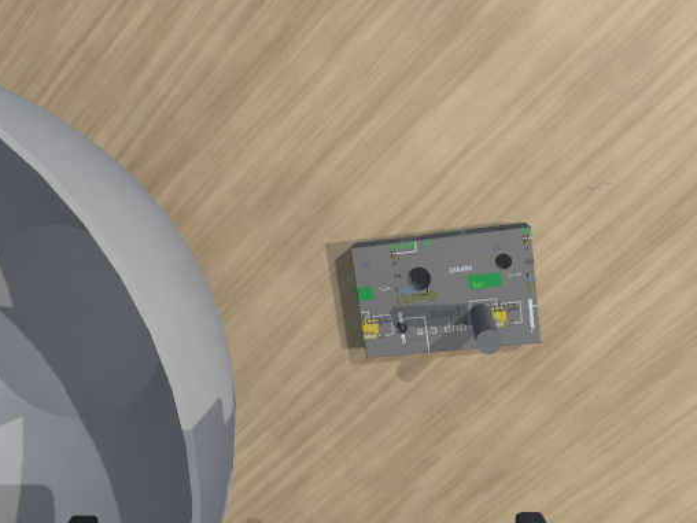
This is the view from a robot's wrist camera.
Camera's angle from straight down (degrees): 14
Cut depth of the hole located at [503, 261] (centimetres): 1.0
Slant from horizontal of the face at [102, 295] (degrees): 0
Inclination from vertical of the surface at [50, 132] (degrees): 6
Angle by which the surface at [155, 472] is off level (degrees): 47
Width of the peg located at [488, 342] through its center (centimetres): 1.0
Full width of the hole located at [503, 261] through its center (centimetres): 0.7
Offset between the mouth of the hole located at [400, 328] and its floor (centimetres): 0.6
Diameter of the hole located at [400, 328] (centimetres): 0.6
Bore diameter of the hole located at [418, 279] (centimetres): 1.1
